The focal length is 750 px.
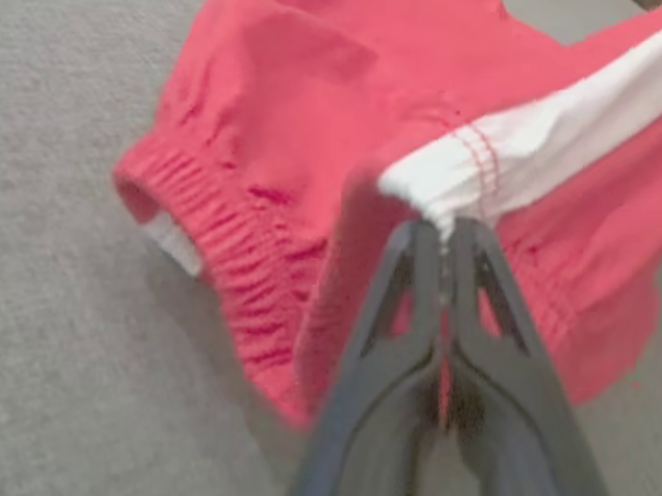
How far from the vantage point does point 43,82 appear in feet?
0.754

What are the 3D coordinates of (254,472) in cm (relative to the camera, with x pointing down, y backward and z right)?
(5.3, -18.6, -1.7)

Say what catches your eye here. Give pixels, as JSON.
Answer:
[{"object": "shorts", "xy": [318, 58]}]

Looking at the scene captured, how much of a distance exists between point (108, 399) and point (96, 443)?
0.010 metres

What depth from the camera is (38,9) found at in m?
0.249

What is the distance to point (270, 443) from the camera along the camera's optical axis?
19.1 cm

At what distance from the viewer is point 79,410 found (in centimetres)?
17.7

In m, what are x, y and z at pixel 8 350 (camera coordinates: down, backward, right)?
(0.022, -0.178, -0.071)

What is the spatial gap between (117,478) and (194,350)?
36 millimetres

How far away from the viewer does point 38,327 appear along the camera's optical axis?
0.184 metres

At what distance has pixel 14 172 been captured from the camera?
206 mm

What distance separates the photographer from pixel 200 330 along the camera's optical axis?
20.1 cm

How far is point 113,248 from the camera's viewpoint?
20.4 cm
